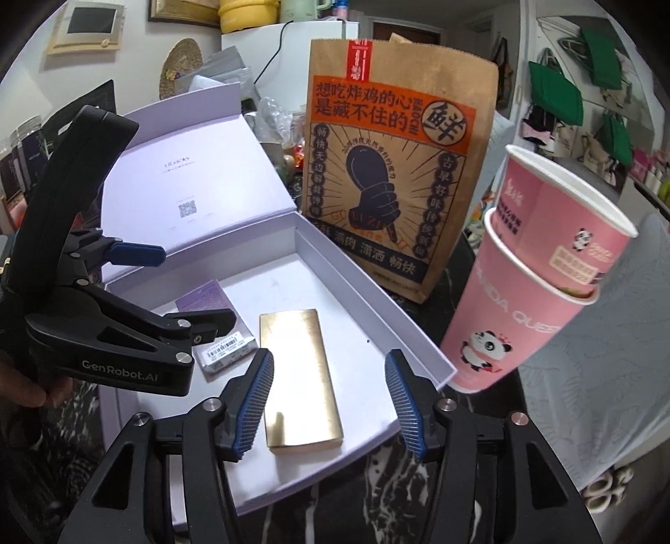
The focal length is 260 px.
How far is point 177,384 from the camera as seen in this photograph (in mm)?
87

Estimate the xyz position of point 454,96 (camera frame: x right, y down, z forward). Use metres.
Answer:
(0.084, -0.128, 0.123)

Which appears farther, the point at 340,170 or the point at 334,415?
the point at 340,170

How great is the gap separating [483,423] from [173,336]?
132 millimetres

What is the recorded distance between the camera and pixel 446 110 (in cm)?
13.4

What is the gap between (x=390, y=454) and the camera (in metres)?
0.15

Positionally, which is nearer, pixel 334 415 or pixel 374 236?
pixel 334 415

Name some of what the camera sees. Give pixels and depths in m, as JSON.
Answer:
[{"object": "gold box", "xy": [300, 377], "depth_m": 0.153}, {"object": "flat purple carton", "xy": [210, 301], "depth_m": 0.223}, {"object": "tall brown paper snack bag", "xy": [394, 180], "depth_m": 0.194}, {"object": "open white gift box", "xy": [377, 301], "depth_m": 0.194}]

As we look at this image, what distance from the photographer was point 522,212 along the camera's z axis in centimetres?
8.9

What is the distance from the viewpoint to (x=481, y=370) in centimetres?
14.8

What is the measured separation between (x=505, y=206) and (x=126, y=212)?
1.109 ft

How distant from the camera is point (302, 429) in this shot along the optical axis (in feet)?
0.42

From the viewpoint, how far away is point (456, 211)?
0.18 meters

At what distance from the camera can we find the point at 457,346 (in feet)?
0.53

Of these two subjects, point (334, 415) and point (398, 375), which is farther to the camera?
point (334, 415)

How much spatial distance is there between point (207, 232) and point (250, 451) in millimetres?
198

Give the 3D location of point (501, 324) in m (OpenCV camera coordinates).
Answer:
(0.095, 0.021, 0.118)

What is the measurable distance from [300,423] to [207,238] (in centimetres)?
18.9
